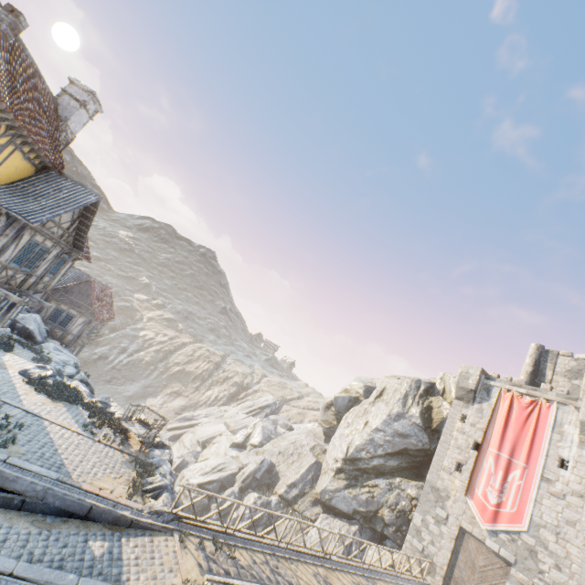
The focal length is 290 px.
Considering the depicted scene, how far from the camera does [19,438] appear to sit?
11.0m

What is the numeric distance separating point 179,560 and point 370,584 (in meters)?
10.8

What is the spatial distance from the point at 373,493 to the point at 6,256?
29.3 m

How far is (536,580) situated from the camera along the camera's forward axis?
15.5m

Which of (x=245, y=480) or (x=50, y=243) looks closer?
(x=50, y=243)

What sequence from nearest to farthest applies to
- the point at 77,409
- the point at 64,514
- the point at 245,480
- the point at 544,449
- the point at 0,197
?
the point at 64,514 < the point at 0,197 < the point at 77,409 < the point at 544,449 < the point at 245,480

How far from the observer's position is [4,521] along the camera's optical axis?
339 inches

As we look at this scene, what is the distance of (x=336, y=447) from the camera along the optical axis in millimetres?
30109

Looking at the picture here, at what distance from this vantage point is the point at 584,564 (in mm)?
14602

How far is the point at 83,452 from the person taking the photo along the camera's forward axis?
40.2 ft

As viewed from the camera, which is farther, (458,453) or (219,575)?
(458,453)

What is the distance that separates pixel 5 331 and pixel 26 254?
27.3 feet

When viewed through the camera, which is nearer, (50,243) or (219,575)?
(219,575)

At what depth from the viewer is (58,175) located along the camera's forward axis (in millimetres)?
14508

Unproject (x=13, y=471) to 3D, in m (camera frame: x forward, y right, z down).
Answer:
(9.32, -8.90, 5.69)

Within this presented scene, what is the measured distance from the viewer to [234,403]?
55.0m

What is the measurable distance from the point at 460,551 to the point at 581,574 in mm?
5972

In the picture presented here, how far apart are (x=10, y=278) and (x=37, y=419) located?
6473mm

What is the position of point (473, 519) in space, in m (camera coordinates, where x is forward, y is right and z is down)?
(18.73, 11.56, 14.55)

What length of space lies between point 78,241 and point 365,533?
2978cm

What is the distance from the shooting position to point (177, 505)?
12.2 meters

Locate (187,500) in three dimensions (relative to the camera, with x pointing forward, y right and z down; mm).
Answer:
(26844, -9605, 19084)

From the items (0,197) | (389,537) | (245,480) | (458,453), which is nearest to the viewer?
(0,197)
